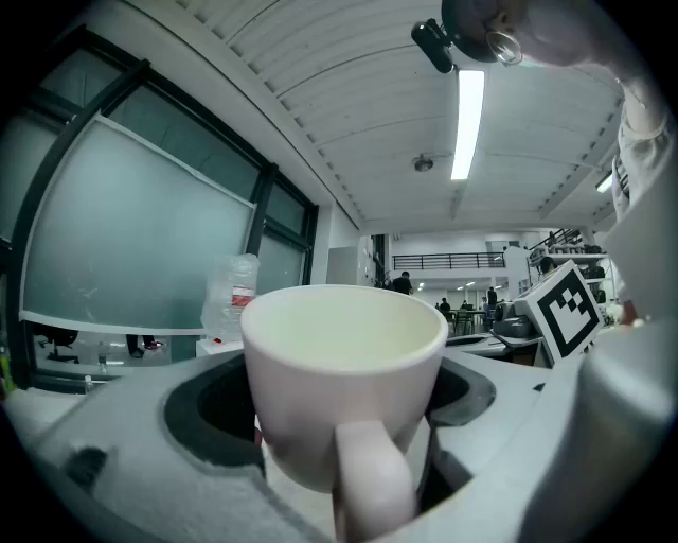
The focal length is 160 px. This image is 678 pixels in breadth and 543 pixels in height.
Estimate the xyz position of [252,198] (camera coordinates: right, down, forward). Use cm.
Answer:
(-89.3, -75.1, 145.8)

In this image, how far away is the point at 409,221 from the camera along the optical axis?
2842 mm

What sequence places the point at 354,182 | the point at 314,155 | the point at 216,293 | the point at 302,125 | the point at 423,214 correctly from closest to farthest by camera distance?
the point at 216,293 < the point at 302,125 < the point at 314,155 < the point at 354,182 < the point at 423,214

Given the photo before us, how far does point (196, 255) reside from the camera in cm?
95.3

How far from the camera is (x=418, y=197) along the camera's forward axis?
2295 mm

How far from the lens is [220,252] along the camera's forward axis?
113.6cm

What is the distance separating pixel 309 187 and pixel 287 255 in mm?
937

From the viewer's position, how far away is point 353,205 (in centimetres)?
268.2

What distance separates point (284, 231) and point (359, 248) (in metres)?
0.896

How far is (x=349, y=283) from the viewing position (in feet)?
6.050

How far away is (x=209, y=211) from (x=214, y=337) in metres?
0.979

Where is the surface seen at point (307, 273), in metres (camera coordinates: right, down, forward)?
(-0.410, 0.023, 2.070)

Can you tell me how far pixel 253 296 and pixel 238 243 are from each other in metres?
0.748

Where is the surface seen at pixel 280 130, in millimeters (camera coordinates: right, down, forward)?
(-564, -1347, 1192)

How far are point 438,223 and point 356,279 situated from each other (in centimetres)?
205.5

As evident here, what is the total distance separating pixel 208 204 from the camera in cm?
100.1

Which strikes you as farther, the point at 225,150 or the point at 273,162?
the point at 273,162

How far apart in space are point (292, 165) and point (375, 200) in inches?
58.92

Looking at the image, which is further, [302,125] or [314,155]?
[314,155]

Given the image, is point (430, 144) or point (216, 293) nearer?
point (216, 293)

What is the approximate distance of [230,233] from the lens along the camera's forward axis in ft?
3.967

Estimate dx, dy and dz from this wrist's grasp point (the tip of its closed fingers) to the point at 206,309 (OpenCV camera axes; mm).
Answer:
(-669, 135, 542)

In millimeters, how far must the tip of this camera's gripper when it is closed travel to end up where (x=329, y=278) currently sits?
1861

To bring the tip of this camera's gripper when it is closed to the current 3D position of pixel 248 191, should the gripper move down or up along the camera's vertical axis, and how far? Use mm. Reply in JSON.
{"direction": "up", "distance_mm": 877}

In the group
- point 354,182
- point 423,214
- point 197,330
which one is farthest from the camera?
point 423,214

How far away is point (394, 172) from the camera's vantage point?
1.881 metres

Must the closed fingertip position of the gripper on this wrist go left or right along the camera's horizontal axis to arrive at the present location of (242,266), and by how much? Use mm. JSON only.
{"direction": "left", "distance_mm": 491}
